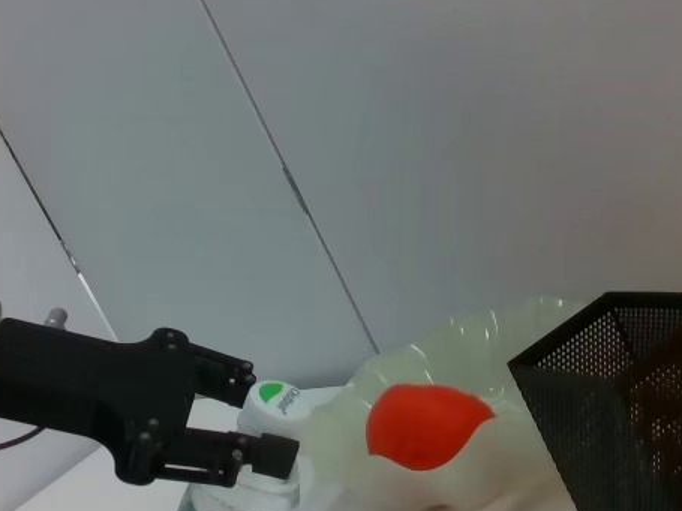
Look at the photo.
Please report the distance between the lens and pixel x=370, y=33. ~26.6 inches
Which one is farther, camera-wise: pixel x=243, y=165 or pixel x=600, y=418? pixel x=243, y=165
Which one is closer to the lens, pixel x=251, y=501 or pixel x=373, y=252, in this image? pixel x=251, y=501
From the camera, how far is pixel x=264, y=283? ~35.0 inches
How far does pixel x=144, y=155 lie from the point of view of this shot? ~35.8 inches
Not the pixel distance, the real one: how far is pixel x=373, y=252 from pixel x=243, y=165? ~5.9 inches
